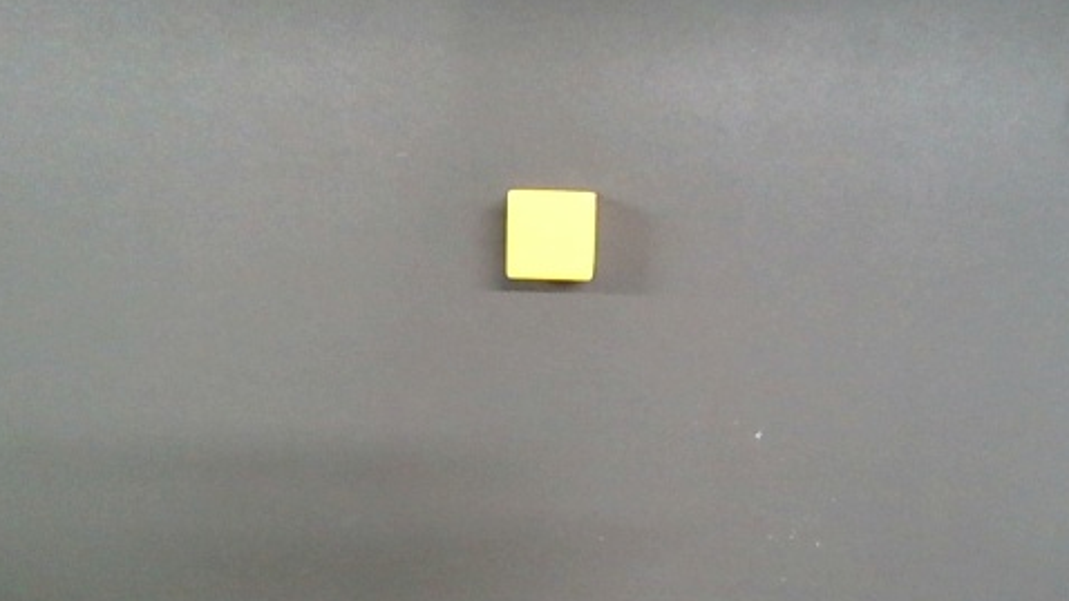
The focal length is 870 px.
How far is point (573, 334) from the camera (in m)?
0.548
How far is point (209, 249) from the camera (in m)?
0.548
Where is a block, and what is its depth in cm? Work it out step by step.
Pixel: (551, 235)
Edges: (504, 236), (600, 236)
Size in the image = 600 - 504 = 96 px
Real size ~ 5.6 cm
Depth = focal length * real size / size in the image = 870 * 5.6 / 96 = 50.8 cm
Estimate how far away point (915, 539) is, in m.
0.565
